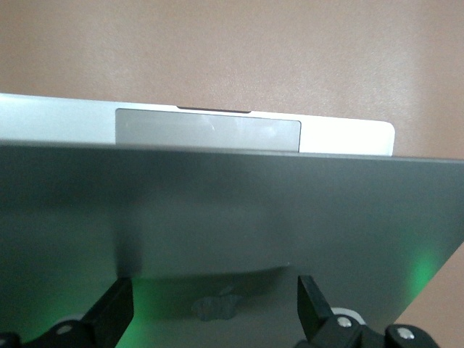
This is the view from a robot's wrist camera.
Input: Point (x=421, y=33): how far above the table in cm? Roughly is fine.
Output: 0 cm
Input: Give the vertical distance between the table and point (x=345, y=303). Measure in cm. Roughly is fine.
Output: 6 cm
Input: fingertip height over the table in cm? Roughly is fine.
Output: 6 cm
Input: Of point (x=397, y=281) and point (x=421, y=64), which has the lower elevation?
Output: Point (x=421, y=64)
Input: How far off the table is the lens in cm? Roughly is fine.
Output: 21 cm
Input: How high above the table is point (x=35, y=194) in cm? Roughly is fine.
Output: 9 cm
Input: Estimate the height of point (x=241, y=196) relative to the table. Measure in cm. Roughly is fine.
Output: 9 cm
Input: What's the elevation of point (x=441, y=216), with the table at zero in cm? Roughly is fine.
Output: 9 cm
